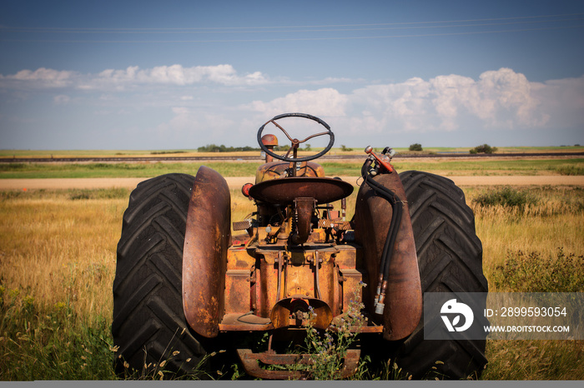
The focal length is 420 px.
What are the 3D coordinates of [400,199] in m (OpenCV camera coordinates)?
(0.71, 0.04, 2.79)

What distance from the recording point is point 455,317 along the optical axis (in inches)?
104

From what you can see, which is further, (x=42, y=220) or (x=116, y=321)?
(x=42, y=220)

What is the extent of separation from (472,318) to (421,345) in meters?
0.36

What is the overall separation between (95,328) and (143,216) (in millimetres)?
2054

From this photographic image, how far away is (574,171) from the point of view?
24969 millimetres

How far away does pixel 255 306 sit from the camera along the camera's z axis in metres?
3.06

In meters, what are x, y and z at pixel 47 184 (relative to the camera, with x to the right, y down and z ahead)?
(-15.17, -0.59, 26.23)

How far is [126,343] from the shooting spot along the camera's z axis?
267 centimetres

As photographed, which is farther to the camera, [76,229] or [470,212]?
[76,229]

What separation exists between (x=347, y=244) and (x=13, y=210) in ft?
39.2

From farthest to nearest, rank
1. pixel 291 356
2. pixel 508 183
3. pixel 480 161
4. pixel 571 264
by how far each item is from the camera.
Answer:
pixel 480 161 → pixel 508 183 → pixel 571 264 → pixel 291 356

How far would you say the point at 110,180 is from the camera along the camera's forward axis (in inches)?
1248

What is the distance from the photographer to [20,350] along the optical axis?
12.9 feet

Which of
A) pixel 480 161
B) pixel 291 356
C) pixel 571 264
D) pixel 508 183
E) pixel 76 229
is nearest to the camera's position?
pixel 291 356

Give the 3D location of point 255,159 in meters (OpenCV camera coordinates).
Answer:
(-4.99, -4.76, 58.19)

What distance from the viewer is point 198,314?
2.63 meters

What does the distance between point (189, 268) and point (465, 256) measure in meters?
1.76

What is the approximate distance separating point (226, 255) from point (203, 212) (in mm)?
472

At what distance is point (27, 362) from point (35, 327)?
94 cm

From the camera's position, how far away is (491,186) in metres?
20.0

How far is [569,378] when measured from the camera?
11.9ft
